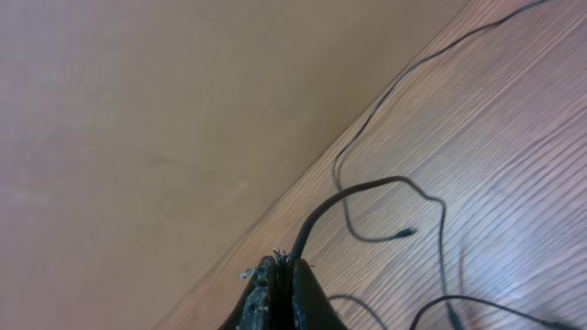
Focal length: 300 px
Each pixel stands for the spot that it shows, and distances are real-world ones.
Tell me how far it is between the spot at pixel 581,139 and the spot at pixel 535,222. 12.2 cm.
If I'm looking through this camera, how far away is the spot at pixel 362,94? 58.0 cm.
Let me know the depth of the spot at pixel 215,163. 53.7 cm.
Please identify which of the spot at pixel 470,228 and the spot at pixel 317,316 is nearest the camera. The spot at pixel 317,316.
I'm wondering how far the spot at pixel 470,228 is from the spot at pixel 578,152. 16.3 cm.
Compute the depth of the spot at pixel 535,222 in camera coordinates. 38.8 cm.
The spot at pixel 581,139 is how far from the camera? 38.4 cm.
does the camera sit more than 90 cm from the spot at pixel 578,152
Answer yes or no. No.
